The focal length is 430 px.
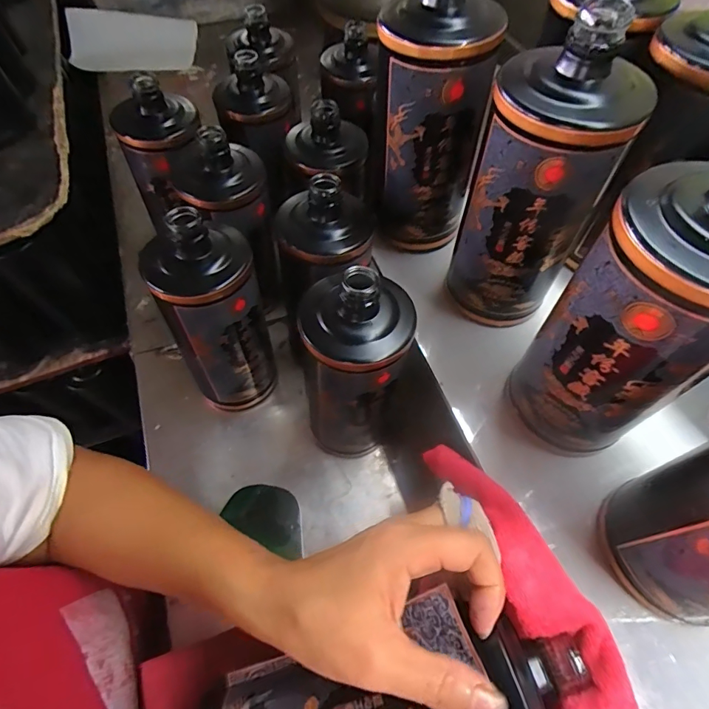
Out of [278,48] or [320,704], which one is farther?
[278,48]

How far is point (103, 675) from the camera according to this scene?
253 millimetres

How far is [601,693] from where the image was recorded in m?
0.20

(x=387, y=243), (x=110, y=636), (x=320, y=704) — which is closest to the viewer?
(x=320, y=704)

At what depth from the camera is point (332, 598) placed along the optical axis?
7.83 inches

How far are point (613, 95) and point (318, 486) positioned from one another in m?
0.35

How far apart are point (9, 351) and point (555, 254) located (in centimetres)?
65.9

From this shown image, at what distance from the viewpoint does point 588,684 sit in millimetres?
211

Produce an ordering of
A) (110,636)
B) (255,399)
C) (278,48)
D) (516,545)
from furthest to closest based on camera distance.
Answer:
(278,48) → (255,399) → (110,636) → (516,545)

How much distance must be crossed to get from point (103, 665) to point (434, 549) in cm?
21.8

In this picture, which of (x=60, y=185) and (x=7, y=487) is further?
(x=60, y=185)

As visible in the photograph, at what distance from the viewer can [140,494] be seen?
0.27 meters

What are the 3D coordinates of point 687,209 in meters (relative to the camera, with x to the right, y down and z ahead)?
(0.135, -0.059, 0.174)

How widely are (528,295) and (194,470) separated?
327 millimetres

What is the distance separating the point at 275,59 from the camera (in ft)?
1.56

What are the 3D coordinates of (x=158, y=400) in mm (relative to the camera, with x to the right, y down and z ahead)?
(-201, 47, 437)

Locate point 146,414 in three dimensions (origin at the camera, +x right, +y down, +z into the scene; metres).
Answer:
(-0.208, 0.060, 0.428)

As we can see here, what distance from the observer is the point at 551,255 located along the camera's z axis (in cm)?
28.2

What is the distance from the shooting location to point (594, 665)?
213mm

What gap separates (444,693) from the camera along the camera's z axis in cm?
18.1

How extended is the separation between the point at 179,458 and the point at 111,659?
0.17m

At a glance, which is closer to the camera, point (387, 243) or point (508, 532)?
point (508, 532)

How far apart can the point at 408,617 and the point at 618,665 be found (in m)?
0.11
